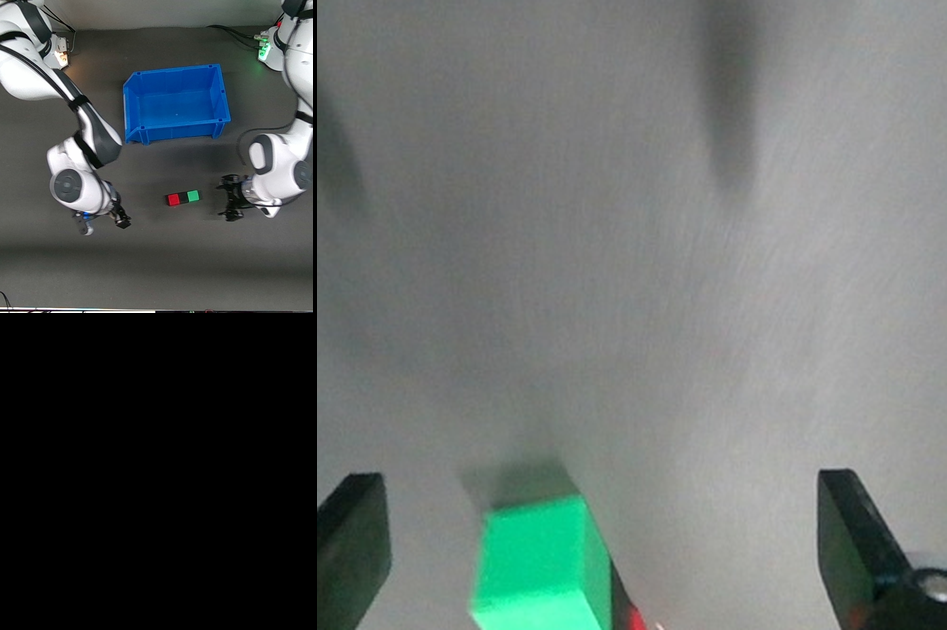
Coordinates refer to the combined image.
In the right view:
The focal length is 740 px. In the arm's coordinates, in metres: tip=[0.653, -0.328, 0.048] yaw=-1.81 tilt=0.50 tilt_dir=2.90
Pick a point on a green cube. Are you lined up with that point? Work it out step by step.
Green cube: at (539, 590)
Going straight down, the gripper lands at: (613, 355)
Gap right in the image ≈ -0.022 m
Gap up in the image ≈ -0.057 m
Image right, in the arm's axes = (cos(yaw), sin(yaw)) = (cos(-1.81), sin(-1.81)) = (-0.237, -0.972)
Image up, in the arm's axes = (-sin(yaw), cos(yaw)) = (0.972, -0.237)
Move = gap right · image right + gap up · image up = -0.022 · (-0.237, -0.972) + (-0.057) · (0.972, -0.237) = (-0.050, 0.035) m
Goal = tip + move = (0.653, -0.328) + (-0.050, 0.035) = (0.603, -0.293) m
Distance to move = √((-0.050)² + 0.035²) = 0.061 m
Lined up (within 0.02 m)? 0.061 ≥ 0.02, so no
